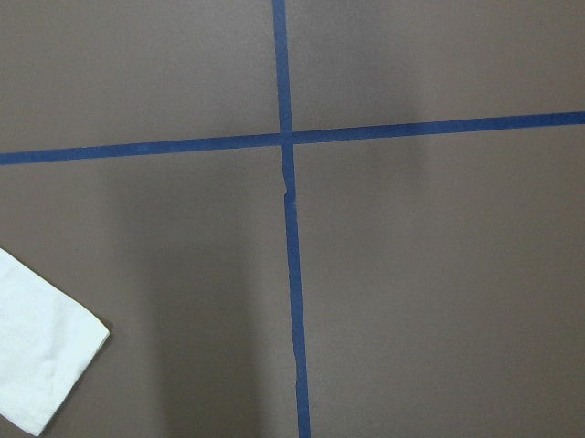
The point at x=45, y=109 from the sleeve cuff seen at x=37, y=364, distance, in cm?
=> 21.9 cm
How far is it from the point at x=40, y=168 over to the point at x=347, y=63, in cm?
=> 27.2 cm
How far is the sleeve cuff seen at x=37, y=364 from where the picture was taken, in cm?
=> 36.2 cm
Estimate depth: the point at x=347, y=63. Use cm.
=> 34.5 cm
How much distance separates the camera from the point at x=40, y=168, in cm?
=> 35.8 cm
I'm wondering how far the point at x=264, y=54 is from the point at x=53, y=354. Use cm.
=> 31.1 cm
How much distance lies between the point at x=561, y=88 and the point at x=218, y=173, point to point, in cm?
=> 28.7 cm
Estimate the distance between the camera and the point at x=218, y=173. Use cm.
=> 35.2 cm
